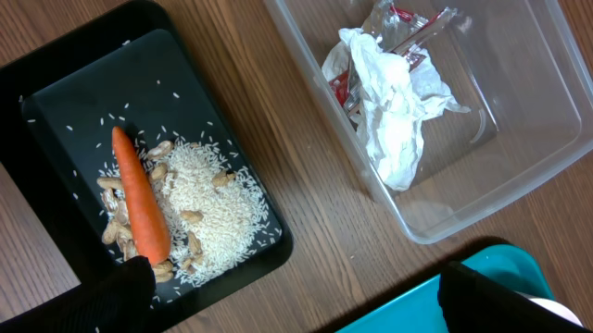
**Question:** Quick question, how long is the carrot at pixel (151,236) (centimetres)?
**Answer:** 13.6 centimetres or so.

